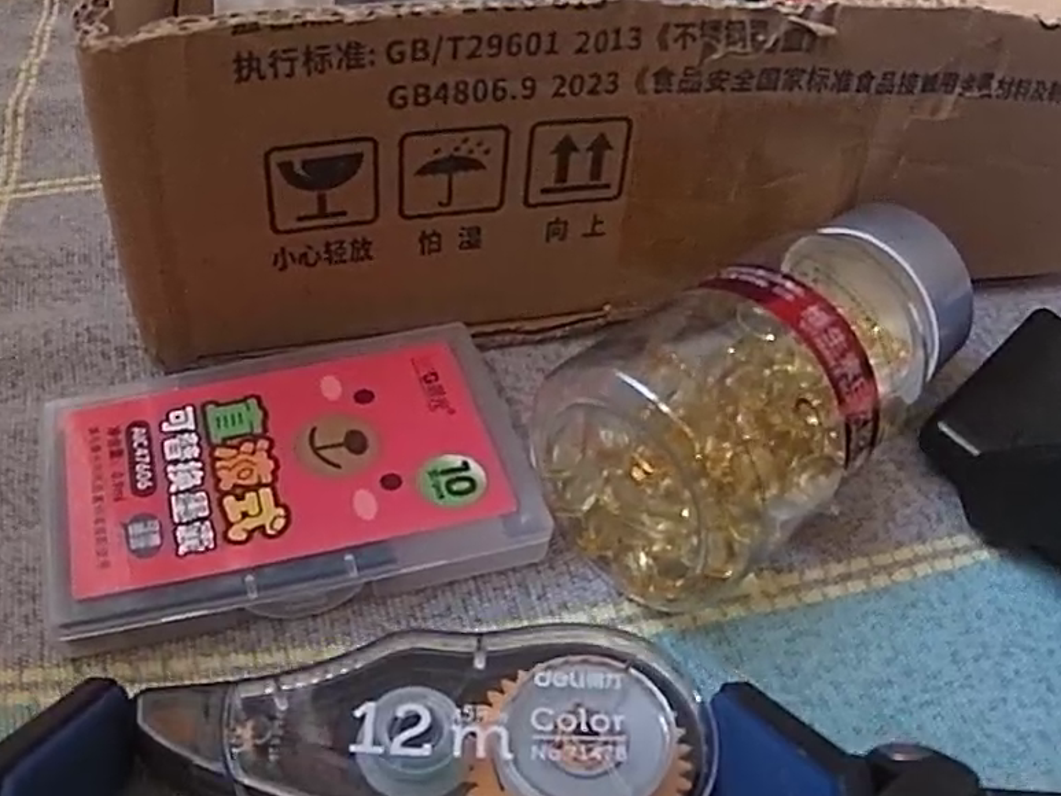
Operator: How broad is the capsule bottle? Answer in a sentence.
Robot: Side to side, the width of the capsule bottle is about 1.6 inches.
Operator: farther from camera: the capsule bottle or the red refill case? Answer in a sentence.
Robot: Of the capsule bottle and the red refill case, the more distant from the viewpoint is the red refill case.
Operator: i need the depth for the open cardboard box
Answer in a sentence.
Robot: From where the picture was taken, the open cardboard box is about 7.5 inches away.
